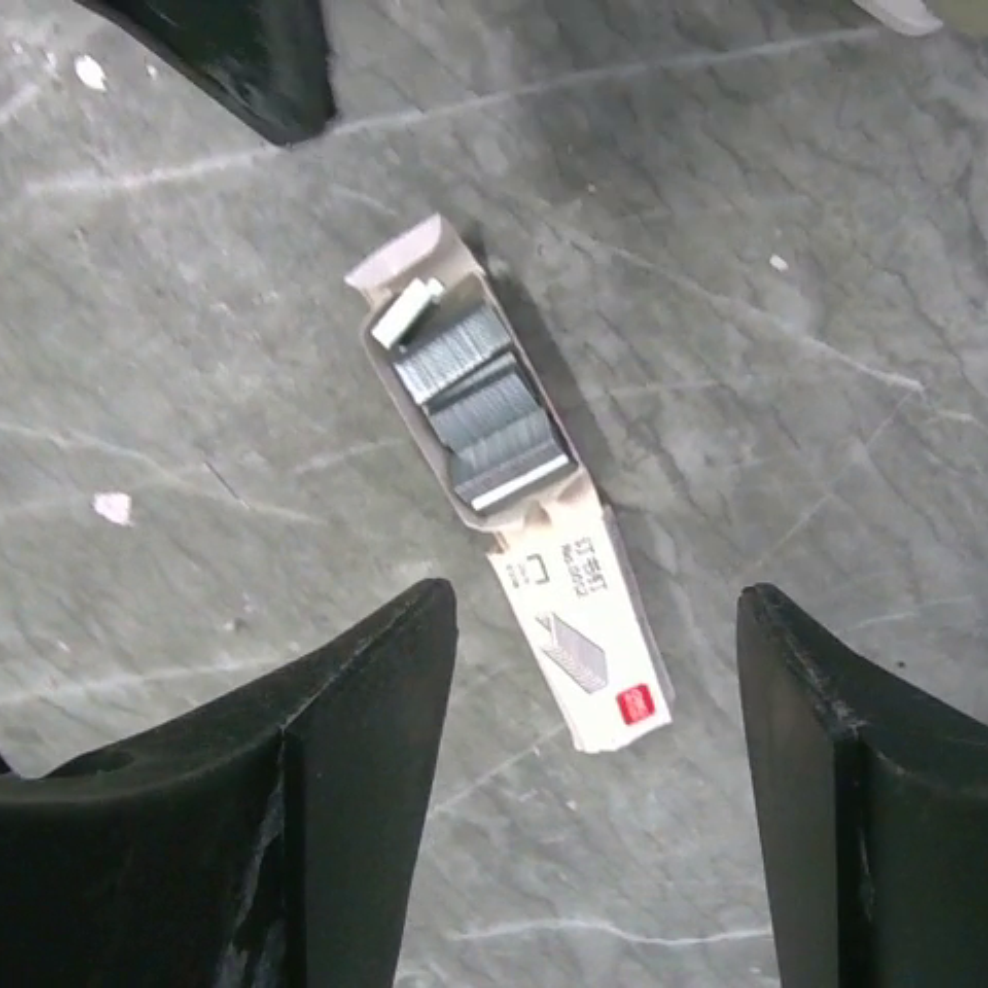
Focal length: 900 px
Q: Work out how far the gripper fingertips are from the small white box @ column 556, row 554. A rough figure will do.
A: about 3 inches
